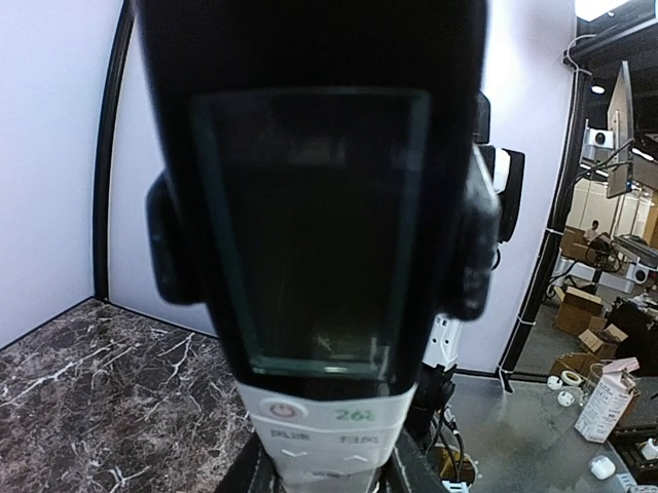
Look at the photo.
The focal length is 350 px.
Relative to the camera, point (34, 249) sits at a depth of 56.5 cm.
Relative to the camera, point (230, 464) sits at a depth of 6.7 cm.
Relative to the camera, point (121, 240) sits at a depth of 78.5 cm.
Relative to the camera, point (446, 326) sits at a depth of 44.6 cm.
Relative to the camera, point (24, 326) sits at a depth of 54.5 cm.
Relative to the camera, point (121, 476) sits at a depth of 33.4 cm.
Point (474, 441) and point (121, 476) are 54.7 cm apart.
